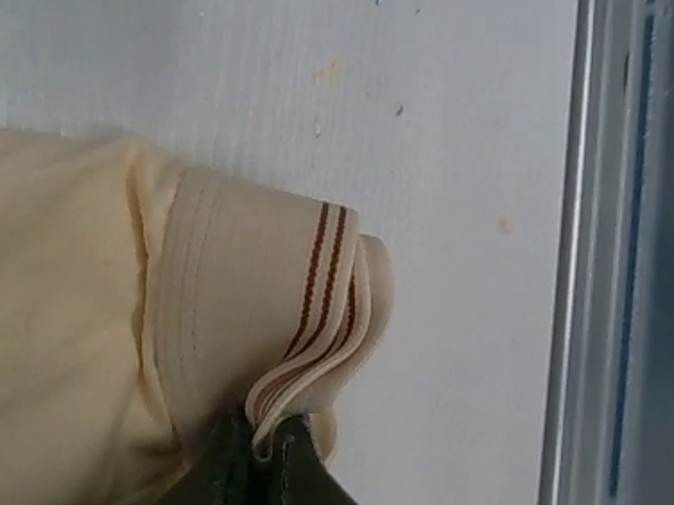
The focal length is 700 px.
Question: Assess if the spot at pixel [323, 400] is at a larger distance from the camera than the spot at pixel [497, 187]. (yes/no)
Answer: No

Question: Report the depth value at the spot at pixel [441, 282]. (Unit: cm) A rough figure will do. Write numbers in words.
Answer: Twenty-three centimetres

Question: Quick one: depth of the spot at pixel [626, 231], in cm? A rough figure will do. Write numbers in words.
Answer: Thirty-three centimetres

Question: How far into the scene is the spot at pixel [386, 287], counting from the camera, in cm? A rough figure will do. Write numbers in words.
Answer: Fifteen centimetres

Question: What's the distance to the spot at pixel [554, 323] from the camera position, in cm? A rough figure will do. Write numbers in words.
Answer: Twenty-nine centimetres

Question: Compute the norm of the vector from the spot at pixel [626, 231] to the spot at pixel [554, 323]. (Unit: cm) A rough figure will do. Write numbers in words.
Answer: Seven centimetres

